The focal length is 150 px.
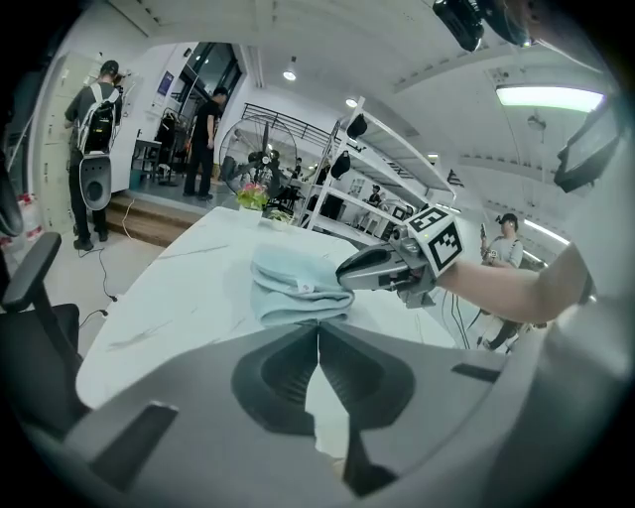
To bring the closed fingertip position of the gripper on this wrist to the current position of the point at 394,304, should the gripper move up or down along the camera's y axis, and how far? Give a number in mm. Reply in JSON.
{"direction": "down", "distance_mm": 102}

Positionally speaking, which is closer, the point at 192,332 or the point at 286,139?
the point at 192,332

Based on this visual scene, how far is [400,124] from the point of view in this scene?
421.8 cm

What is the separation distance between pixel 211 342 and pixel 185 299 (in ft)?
0.269

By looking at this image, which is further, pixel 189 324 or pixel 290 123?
pixel 290 123

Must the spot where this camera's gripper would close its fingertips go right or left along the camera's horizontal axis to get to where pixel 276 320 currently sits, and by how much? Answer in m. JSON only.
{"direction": "left", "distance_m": 0.064}

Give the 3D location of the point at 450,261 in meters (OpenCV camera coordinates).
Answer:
(0.191, 0.015, 0.171)

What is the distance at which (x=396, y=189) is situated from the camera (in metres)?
1.822

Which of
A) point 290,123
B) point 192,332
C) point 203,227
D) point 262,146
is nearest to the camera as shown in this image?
point 192,332

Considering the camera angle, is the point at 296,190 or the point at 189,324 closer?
the point at 189,324

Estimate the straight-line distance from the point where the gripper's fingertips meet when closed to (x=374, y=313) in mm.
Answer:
265

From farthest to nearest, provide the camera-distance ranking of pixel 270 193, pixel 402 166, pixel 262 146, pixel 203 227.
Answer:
pixel 402 166 > pixel 270 193 > pixel 262 146 > pixel 203 227

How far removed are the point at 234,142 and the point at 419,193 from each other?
2080mm

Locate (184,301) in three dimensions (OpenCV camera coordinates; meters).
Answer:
(-0.189, 0.072, 0.166)

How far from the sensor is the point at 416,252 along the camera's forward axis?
0.190 metres

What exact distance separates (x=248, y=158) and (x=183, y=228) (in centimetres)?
112.6

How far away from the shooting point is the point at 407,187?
1.536 metres

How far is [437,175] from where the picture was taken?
5.048 ft

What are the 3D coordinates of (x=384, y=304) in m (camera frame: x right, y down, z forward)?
(0.184, 0.145, 0.374)

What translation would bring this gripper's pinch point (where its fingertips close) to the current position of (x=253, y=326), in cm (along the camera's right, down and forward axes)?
(-9.6, 5.3, 7.7)

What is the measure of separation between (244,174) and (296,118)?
20.904 feet

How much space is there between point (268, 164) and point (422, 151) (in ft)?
22.024

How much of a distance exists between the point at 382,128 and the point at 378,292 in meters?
1.649

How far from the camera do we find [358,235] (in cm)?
175.4

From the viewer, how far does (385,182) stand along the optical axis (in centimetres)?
179.4

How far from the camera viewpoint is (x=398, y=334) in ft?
0.911

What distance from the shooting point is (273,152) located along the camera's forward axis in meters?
1.213
